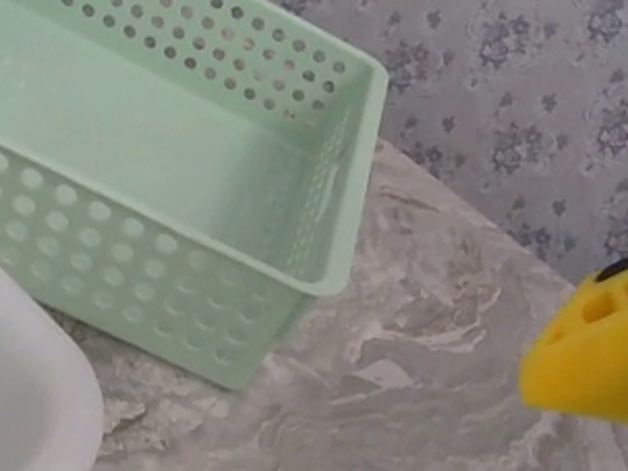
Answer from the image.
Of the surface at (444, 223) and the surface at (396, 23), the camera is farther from the surface at (396, 23).
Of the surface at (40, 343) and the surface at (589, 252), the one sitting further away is the surface at (589, 252).
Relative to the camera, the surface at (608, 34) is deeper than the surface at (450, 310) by 9.8 centimetres.
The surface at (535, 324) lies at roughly 54.6 centimetres from the camera.
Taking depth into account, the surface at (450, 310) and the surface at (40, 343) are 33.6 centimetres apart.
